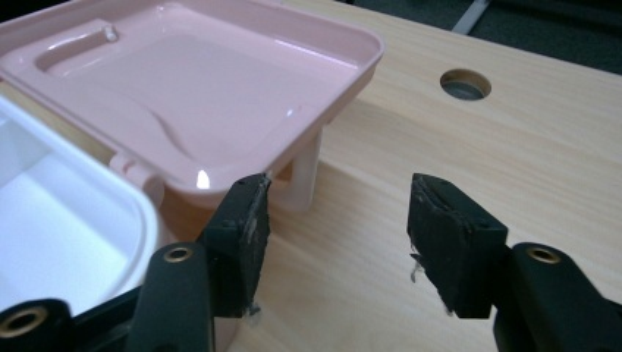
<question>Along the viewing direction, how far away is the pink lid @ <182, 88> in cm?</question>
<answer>20.5 centimeters</answer>
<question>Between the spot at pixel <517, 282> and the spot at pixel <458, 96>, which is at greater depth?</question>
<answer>The spot at pixel <458, 96></answer>
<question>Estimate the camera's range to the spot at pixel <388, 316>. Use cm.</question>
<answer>20.4 centimeters</answer>
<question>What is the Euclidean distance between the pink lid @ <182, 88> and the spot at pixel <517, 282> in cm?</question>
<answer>20.4 centimeters</answer>
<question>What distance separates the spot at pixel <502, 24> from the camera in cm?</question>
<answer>146.4 centimeters</answer>
